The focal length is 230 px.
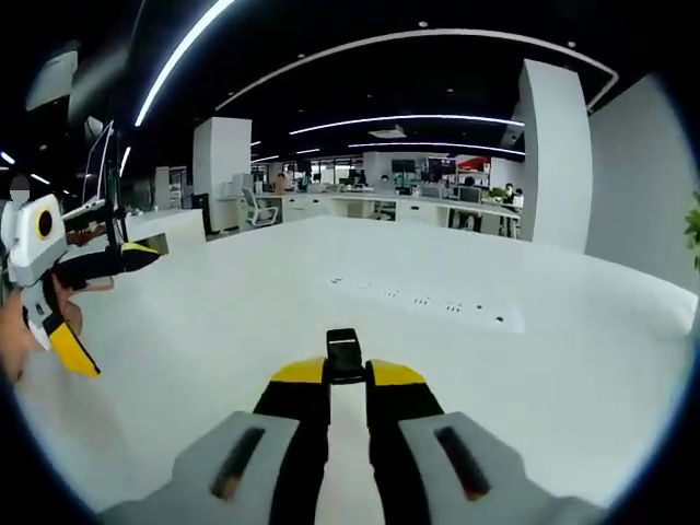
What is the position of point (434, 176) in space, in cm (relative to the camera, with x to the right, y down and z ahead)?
(179.8, -176.7, 437.4)

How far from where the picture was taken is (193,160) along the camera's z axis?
4048 mm

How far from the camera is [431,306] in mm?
264

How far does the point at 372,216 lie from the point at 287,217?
1.29m

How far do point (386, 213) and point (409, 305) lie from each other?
129.97 inches

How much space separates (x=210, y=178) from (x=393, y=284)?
15.683ft

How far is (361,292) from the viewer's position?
30.5 cm

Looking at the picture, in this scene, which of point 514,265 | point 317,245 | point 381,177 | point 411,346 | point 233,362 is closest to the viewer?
point 233,362

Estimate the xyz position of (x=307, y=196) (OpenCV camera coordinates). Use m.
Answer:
(-0.503, -0.795, 2.734)

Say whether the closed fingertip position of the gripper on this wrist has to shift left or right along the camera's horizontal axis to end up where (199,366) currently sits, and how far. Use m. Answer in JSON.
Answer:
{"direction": "left", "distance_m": 0.143}

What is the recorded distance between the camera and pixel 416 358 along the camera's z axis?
181 mm

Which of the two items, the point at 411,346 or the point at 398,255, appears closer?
the point at 411,346

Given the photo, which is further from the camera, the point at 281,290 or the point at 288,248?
the point at 288,248

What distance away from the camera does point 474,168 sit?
4.37m

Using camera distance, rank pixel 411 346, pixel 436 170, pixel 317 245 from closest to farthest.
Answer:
pixel 411 346 → pixel 317 245 → pixel 436 170

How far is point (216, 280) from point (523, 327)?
1.453 feet

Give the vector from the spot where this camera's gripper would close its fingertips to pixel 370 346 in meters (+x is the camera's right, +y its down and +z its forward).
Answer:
(0.008, 0.022, 0.073)

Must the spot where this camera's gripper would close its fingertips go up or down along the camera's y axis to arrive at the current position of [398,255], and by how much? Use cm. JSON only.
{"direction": "up", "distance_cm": 6.7}

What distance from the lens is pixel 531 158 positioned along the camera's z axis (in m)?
1.72

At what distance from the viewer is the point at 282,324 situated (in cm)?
23.2

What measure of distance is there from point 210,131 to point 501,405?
207.25 inches

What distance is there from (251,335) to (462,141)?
5766mm

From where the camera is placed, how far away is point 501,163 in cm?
409.8

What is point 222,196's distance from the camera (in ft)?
13.17

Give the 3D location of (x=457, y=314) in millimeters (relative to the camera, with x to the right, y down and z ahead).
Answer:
(127, 63, 244)

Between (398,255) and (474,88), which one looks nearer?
(398,255)

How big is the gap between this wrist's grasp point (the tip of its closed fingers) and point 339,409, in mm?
50
